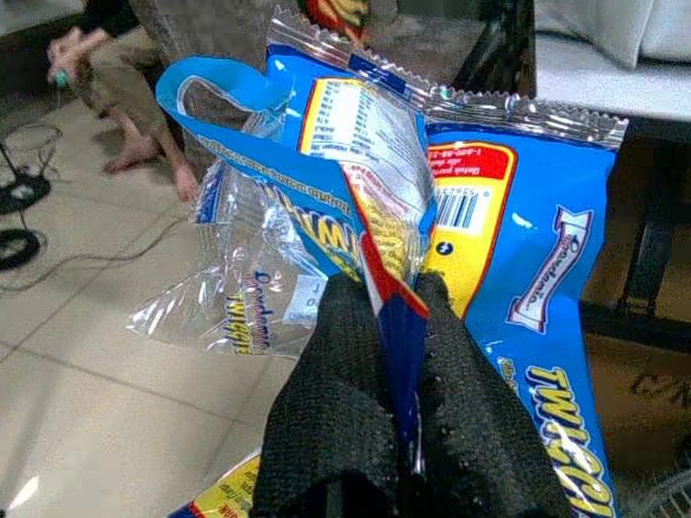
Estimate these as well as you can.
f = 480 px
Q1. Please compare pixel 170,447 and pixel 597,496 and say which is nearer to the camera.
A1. Pixel 597,496

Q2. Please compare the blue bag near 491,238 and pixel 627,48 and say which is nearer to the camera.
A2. The blue bag near 491,238

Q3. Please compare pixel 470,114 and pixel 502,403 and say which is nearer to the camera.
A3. Pixel 502,403

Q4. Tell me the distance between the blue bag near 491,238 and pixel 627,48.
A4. 0.367 m

